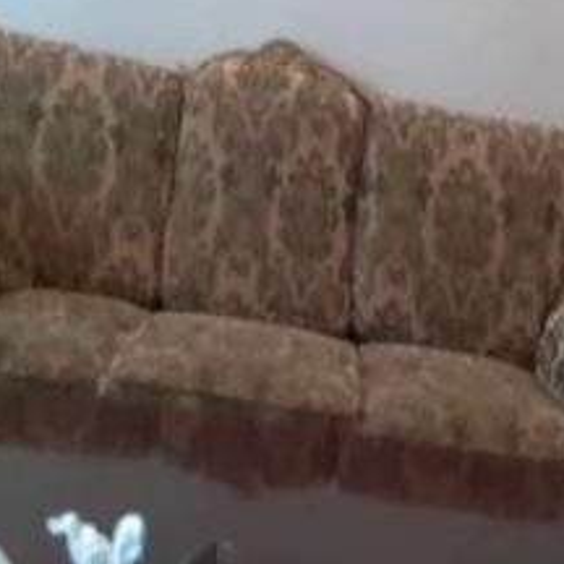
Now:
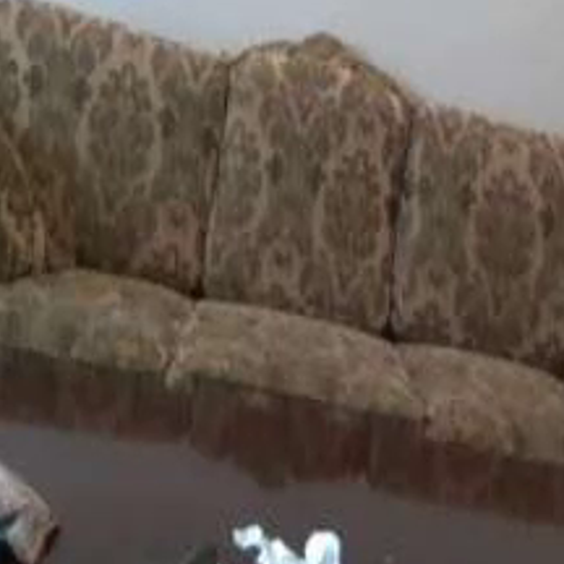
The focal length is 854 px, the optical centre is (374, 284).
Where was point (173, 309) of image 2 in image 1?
[123, 321]
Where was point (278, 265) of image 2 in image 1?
[234, 271]
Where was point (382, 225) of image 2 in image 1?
[339, 225]
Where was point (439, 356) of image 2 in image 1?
[398, 354]
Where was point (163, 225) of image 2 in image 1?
[118, 240]
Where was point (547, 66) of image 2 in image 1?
[511, 53]
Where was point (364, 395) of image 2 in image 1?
[295, 393]
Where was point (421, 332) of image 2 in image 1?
[382, 331]
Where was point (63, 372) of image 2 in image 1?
out of view
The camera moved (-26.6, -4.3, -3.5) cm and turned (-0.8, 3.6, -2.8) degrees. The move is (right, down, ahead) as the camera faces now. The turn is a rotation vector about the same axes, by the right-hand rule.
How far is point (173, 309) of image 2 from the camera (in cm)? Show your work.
Same point in image 1: (123, 321)
Lens distortion: small, but non-square pixels can throw off triangulation
Estimated depth: about 210.7 cm
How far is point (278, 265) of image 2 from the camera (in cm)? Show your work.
Same point in image 1: (234, 271)
Lens distortion: small
With the camera's turn undone = (234, 271) rotated by (0.8, -3.6, 2.8) degrees = (179, 251)
Parallax in x = 179 - 278 = -99 px
Pixels from centre = 179 - 374 = -195 px
Depth = (focal length * move right - pixels from centre * move ahead) / parallax = (854 * (-26.6) - (-195) * (-3.5)) / (-99) = (-22716.4 - 682.5) / (-99) = -23398.9 / (-99) = 236.4 cm
